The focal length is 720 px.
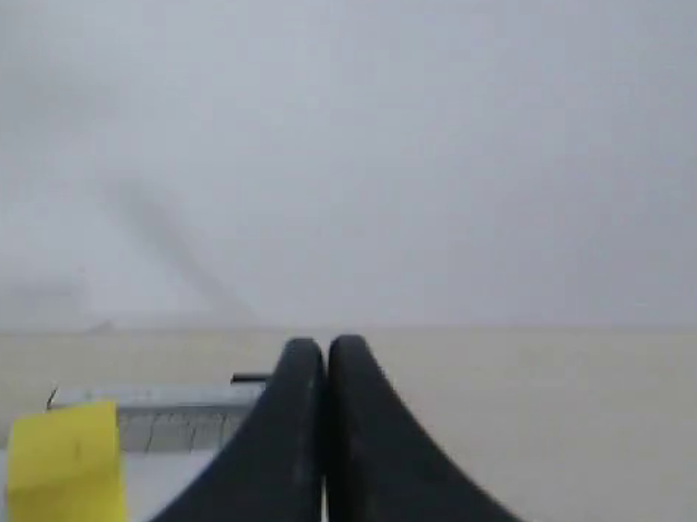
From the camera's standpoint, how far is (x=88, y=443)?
1.424 feet

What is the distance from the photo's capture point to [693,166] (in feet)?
2.042

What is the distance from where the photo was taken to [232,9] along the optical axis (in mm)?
546

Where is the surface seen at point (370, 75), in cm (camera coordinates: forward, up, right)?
(57.5, 15.0, 1.8)

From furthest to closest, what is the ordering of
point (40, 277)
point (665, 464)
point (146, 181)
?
point (40, 277) → point (146, 181) → point (665, 464)

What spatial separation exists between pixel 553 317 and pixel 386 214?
0.640 feet

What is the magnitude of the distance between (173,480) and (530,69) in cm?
40.5

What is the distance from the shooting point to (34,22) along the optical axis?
54.9 cm

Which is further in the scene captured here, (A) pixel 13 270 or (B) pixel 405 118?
(A) pixel 13 270

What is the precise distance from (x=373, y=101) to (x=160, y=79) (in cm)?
17.5

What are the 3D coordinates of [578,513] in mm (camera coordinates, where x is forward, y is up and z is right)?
(524, -172, 158)

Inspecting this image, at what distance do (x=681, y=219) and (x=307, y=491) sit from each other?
64.7cm

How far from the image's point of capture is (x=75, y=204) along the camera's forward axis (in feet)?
2.077

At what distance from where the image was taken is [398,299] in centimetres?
69.0

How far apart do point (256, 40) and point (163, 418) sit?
0.974 ft

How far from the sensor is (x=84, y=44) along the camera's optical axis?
559mm

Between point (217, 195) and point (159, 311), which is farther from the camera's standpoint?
point (159, 311)

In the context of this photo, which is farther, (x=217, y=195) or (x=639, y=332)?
(x=639, y=332)

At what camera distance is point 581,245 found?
662mm

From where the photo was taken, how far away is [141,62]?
566mm

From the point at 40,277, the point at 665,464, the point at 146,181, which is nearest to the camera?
the point at 665,464

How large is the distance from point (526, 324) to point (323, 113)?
0.287m

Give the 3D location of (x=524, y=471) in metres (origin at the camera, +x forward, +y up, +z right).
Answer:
(0.556, -0.154, 0.129)
